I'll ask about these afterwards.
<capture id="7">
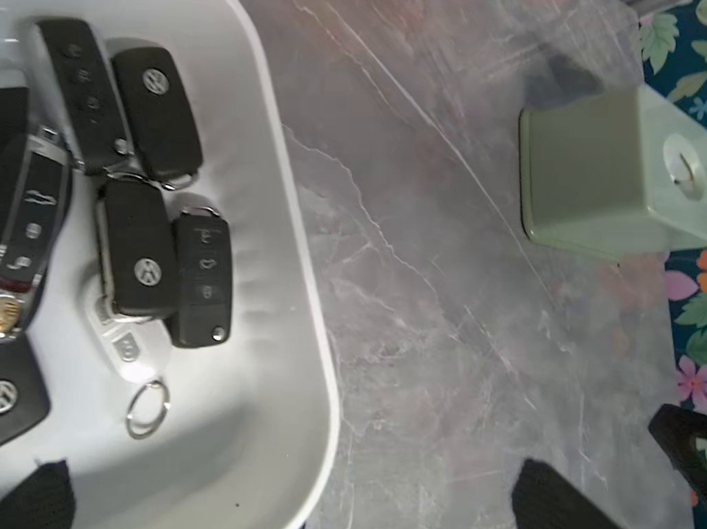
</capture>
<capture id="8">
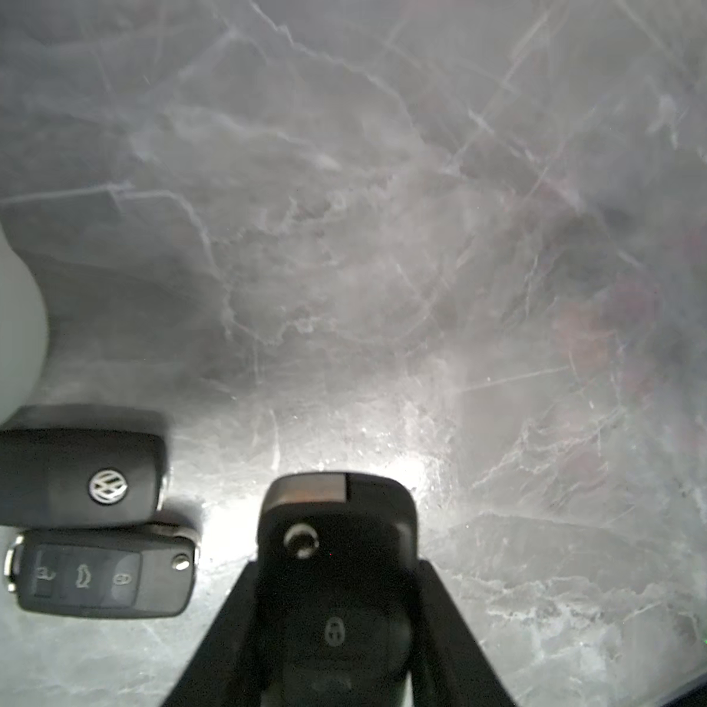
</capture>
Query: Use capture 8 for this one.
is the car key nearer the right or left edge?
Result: left
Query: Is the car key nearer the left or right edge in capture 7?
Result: left
